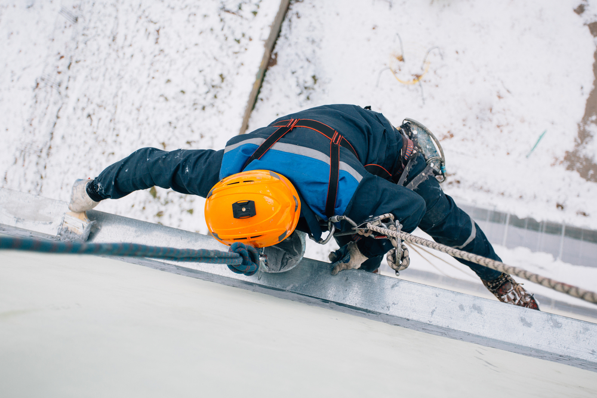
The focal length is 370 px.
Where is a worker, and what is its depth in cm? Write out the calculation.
Location: (313, 190)
Opposite edges: (76, 183), (535, 301)
Size in the image = sqrt((535 - 76)**2 + (301 - 183)**2) = 474 px
True size ~ 138.7 cm
Distance = focal length * true size / size in the image = 370 * 138.7 / 474 = 108.3 cm
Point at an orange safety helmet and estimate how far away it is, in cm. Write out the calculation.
Location: (253, 208)
Opposite edges: (205, 213), (299, 203)
Size in the image = sqrt((299 - 205)**2 + (213 - 203)**2) = 95 px
True size ~ 24.0 cm
Distance = focal length * true size / size in the image = 370 * 24.0 / 95 = 93.5 cm
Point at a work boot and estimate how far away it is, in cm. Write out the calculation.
Location: (510, 292)
Opposite edges: (482, 280), (538, 307)
Size in the image = sqrt((538 - 482)**2 + (307 - 280)**2) = 62 px
True size ~ 24.9 cm
Distance = focal length * true size / size in the image = 370 * 24.9 / 62 = 148.6 cm
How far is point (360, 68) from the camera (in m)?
2.095
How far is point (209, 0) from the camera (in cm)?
199.5
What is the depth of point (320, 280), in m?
1.187
